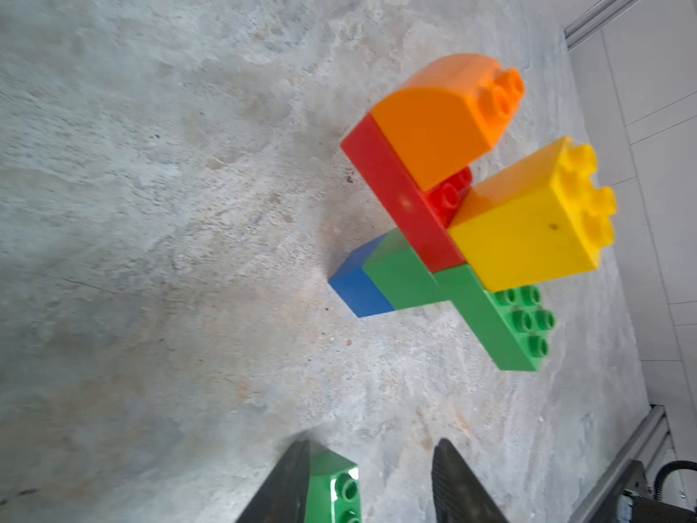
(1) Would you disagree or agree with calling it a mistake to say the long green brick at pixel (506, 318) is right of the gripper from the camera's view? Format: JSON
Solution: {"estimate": "disagree"}
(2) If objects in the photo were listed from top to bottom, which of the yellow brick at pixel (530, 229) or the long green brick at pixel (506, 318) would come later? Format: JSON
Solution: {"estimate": "the long green brick"}
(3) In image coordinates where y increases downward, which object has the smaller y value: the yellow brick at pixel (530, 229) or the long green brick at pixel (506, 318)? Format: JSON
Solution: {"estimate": "the yellow brick"}
